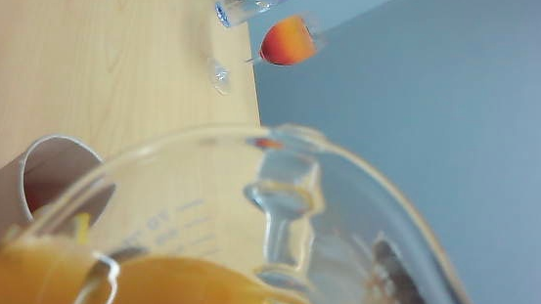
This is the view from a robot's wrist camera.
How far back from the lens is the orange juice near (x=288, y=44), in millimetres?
739 mm
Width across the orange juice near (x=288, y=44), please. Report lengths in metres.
0.091 m
